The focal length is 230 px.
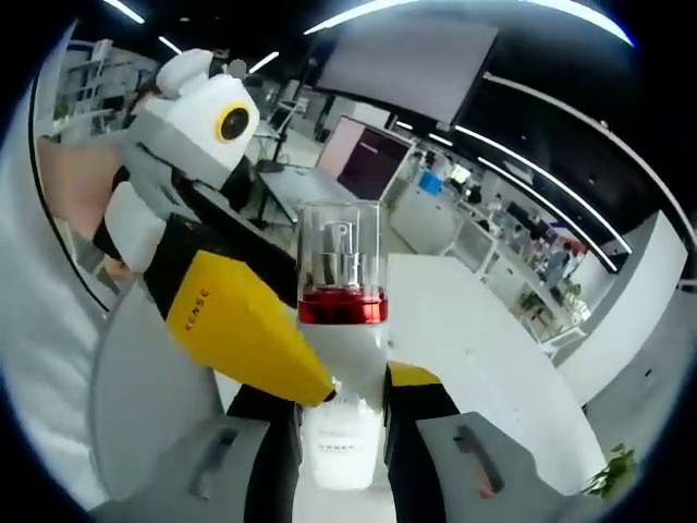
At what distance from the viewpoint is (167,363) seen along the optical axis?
238 millimetres

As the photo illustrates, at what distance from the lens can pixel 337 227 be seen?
0.282 ft

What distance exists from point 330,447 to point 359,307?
0.07m

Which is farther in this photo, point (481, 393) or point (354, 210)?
point (481, 393)

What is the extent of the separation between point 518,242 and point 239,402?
13.859 ft

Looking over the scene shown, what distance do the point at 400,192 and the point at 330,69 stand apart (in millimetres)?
2920

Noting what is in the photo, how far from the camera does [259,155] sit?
5.049ft

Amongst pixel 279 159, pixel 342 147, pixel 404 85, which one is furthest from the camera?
pixel 279 159

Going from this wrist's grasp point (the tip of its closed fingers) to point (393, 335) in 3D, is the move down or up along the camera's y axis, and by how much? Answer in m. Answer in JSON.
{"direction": "down", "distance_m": 0.109}

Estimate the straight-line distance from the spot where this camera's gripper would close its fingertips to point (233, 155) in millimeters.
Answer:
154

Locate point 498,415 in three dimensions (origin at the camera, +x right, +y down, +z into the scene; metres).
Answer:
(0.380, 0.378, 0.381)

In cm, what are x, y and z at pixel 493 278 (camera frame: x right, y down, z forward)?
(154.1, 16.1, 202.8)

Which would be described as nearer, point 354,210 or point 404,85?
point 354,210

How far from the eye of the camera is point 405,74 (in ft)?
1.39

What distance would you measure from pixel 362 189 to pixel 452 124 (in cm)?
33.9

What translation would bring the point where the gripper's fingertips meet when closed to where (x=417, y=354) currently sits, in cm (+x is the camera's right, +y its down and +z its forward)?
(15.4, 15.3, 34.9)

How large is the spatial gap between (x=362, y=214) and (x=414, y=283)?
2.255ft

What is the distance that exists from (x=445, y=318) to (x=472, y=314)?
0.18 meters

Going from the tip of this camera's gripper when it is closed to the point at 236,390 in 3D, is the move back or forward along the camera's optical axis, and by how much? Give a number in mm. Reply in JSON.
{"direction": "forward", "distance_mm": 144}

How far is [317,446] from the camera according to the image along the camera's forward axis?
0.09 meters

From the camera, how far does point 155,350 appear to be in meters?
0.24

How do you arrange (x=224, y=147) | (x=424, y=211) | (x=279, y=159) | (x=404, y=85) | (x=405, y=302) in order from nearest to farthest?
(x=224, y=147)
(x=404, y=85)
(x=405, y=302)
(x=279, y=159)
(x=424, y=211)

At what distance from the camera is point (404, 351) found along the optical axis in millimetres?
470

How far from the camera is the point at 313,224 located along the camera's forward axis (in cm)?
8.6

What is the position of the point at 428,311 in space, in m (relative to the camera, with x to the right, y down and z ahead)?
(0.245, 0.141, 0.636)

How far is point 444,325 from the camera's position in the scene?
0.61 meters

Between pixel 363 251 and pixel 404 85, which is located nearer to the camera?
pixel 363 251
